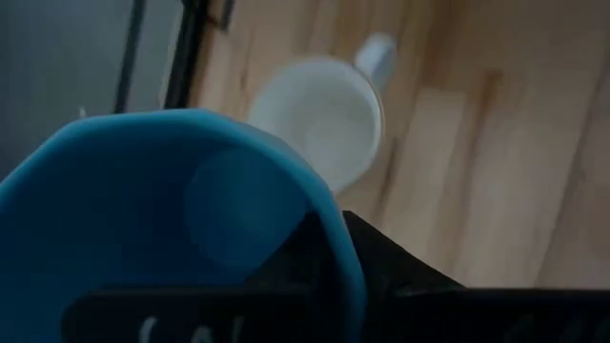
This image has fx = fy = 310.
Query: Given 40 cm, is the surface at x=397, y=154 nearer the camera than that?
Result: Yep.
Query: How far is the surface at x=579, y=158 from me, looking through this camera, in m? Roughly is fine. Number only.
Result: 0.25
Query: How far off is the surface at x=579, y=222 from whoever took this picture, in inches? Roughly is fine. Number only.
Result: 10
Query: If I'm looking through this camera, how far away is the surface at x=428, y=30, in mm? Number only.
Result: 289
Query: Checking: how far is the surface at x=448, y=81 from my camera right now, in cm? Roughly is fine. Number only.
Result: 28
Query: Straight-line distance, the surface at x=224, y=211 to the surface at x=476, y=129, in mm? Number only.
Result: 237
